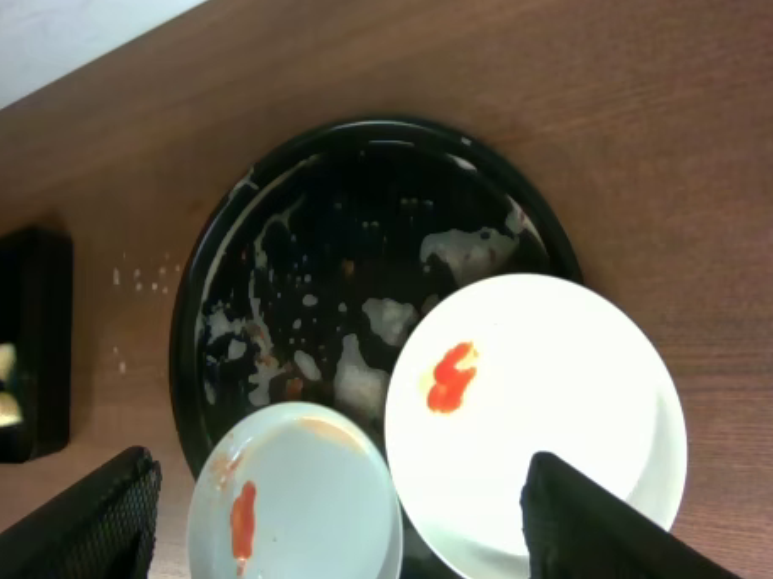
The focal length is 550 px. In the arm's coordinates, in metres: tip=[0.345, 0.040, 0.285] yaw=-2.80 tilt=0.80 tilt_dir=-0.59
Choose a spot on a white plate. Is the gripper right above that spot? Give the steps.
White plate: pixel (569, 397)
Going straight down, the gripper lands at: (580, 409)
Gap right in the image ≈ -0.006 m
Gap up in the image ≈ 0.007 m
Image right, in the arm's axes = (cos(yaw), sin(yaw)) = (cos(-2.80), sin(-2.80)) = (-0.942, -0.335)
Image up, in the arm's axes = (-sin(yaw), cos(yaw)) = (0.335, -0.942)
Move = gap right × image right + gap up × image up = -0.006 × (-0.942, -0.335) + 0.007 × (0.335, -0.942) = (0.008, -0.005) m
Goal = tip + move = (0.345, 0.040) + (0.008, -0.005) = (0.353, 0.035) m
Distance to move = √(0.008² + (-0.005)²) = 0.009 m
Lined up (within 0.02 m)? 0.009 < 0.02, so yes
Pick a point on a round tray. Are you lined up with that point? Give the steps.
Round tray: pixel (381, 212)
Going straight down, the gripper lands at: (580, 409)
Gap right in the image ≈ -0.138 m
Gap up in the image ≈ 0.148 m
Image right, in the arm's axes = (cos(yaw), sin(yaw)) = (cos(-2.80), sin(-2.80)) = (-0.942, -0.335)
Image up, in the arm's axes = (-sin(yaw), cos(yaw)) = (0.335, -0.942)
Move = gap right × image right + gap up × image up = -0.138 × (-0.942, -0.335) + 0.148 × (0.335, -0.942) = (0.180, -0.093) m
Goal = tip + move = (0.345, 0.040) + (0.180, -0.093) = (0.525, -0.053) m
Distance to move = √(0.180² + (-0.093)²) = 0.203 m
Lined up (within 0.02 m)? 0.203 ≥ 0.02, so no
